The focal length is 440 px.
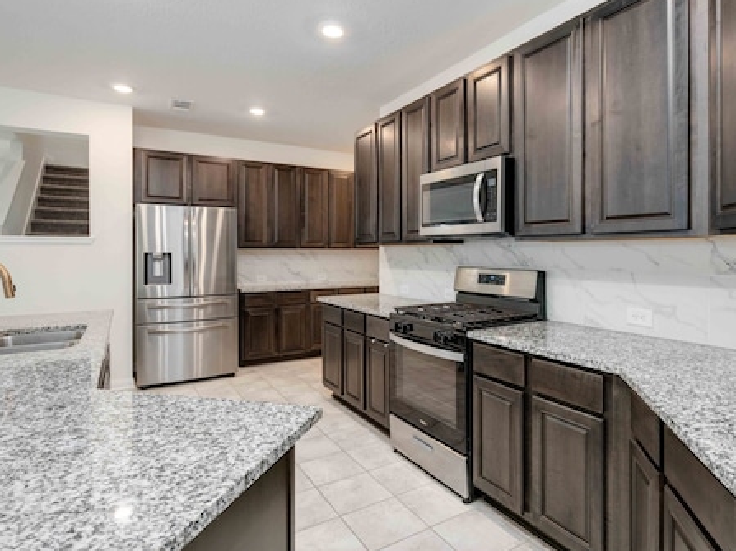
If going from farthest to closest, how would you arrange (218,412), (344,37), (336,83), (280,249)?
(280,249) > (336,83) > (344,37) > (218,412)

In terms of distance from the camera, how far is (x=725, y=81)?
4.37ft

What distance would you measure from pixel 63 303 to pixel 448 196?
3499 millimetres

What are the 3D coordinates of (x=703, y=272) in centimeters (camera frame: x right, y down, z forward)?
(146, -2, 180)

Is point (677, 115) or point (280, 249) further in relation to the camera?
point (280, 249)

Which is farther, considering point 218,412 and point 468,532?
point 468,532

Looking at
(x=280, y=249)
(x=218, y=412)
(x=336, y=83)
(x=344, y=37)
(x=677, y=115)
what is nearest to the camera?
(x=218, y=412)

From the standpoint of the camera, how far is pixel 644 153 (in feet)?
5.57

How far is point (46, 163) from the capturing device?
600 cm

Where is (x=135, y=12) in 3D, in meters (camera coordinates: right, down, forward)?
(-1.31, -1.50, 2.61)

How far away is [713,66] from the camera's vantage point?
141 cm

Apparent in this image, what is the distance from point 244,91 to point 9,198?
3.63m

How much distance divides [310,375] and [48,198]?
3901mm

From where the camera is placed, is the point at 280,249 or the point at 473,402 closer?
the point at 473,402

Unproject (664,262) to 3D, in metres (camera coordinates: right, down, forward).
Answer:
(1.39, -0.06, 1.95)

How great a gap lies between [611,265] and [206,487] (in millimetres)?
2114

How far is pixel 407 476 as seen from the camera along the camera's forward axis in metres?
2.65

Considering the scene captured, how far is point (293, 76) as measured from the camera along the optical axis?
3.48m

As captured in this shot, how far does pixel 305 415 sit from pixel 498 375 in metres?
1.18

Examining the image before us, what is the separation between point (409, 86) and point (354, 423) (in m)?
2.76

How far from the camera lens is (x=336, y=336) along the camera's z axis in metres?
3.73

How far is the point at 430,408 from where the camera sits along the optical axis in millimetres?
2525

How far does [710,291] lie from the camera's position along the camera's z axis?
5.83ft
